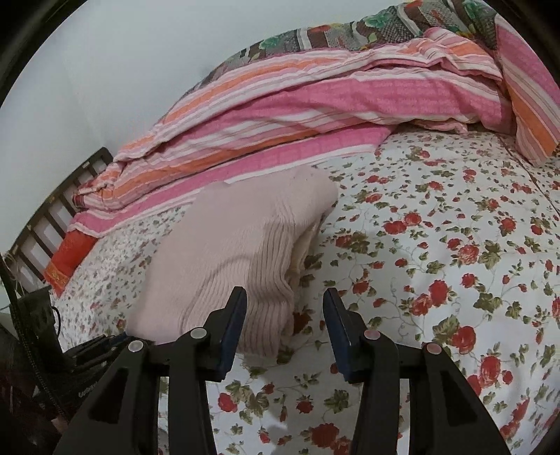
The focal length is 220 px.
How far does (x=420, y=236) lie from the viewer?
16.9 centimetres

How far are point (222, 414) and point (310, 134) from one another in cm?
44.6

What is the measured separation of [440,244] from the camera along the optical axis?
0.152 meters

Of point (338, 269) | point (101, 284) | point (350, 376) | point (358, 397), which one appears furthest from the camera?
point (101, 284)

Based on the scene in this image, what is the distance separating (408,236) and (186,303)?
0.211 metres

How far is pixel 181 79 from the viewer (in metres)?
0.580

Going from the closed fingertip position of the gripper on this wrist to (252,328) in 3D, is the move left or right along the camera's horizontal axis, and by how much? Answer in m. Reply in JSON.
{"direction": "left", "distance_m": 0.022}

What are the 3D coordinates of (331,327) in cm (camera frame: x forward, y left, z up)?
(9.3, -2.2, -4.1)

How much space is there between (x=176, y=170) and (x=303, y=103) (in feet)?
1.182

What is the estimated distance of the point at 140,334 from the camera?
0.171m

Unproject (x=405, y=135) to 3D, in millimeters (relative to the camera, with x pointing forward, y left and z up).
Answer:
(331, -232, 196)

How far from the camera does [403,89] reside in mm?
263

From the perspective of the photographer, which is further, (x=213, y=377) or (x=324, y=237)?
(x=324, y=237)

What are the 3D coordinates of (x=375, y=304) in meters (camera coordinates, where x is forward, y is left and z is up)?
(0.142, -0.066, -0.048)

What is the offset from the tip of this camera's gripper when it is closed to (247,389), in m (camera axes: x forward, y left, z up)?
(0.001, 0.028, -0.075)

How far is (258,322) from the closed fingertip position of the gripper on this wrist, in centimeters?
2.5

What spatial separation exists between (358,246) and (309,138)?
288 millimetres

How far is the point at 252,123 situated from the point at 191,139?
0.161 m

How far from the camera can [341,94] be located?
0.304 meters

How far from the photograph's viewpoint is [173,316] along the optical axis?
0.171 metres

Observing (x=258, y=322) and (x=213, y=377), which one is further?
(x=258, y=322)

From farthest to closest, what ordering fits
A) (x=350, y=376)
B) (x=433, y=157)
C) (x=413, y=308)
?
(x=433, y=157) → (x=413, y=308) → (x=350, y=376)

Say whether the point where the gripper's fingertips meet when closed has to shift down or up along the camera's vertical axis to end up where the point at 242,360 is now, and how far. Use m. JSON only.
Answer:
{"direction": "down", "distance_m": 0.059}

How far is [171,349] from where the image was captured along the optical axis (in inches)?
2.80

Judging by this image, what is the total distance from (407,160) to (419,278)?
0.213 metres

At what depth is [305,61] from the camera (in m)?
0.325

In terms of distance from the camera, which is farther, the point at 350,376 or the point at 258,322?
the point at 258,322
